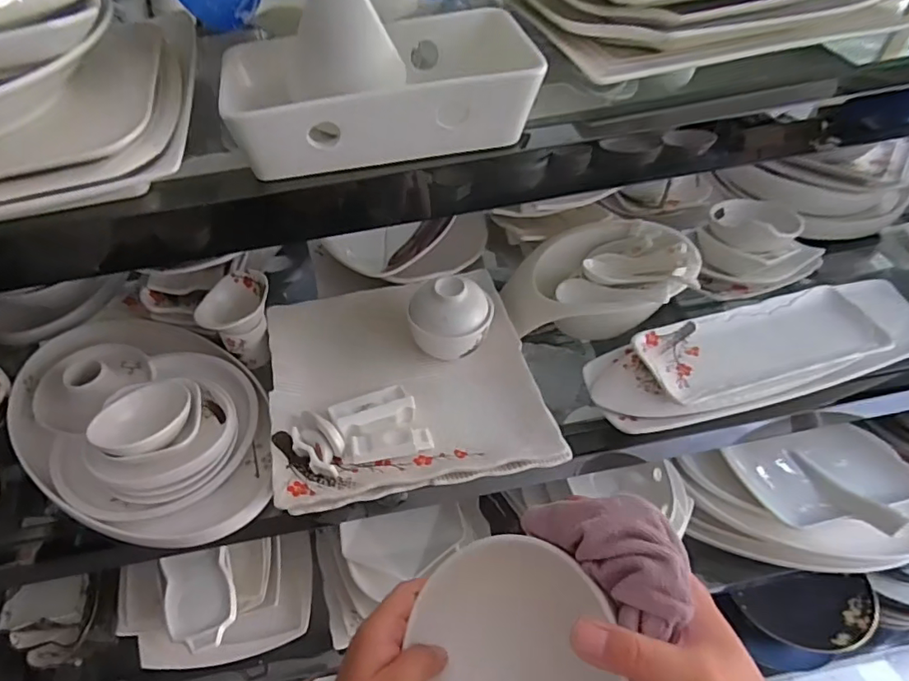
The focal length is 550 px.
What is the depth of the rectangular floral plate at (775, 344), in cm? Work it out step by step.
Edge pixels: (650, 374), (872, 318)
Physical span: about 28.9 cm
Span in pixels = sqrt((872 - 650)^2 + (374 - 318)^2) = 229 px
Depth = focal length * physical span / span in pixels = 550 * 28.9 / 229 = 69.4 cm
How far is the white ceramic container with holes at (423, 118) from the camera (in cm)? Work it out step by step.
Edge pixels: (219, 116), (547, 68)
Physical span: about 27.3 cm
Span in pixels = sqrt((547 - 219)^2 + (116 - 68)^2) = 331 px
Depth = focal length * physical span / span in pixels = 550 * 27.3 / 331 = 45.4 cm
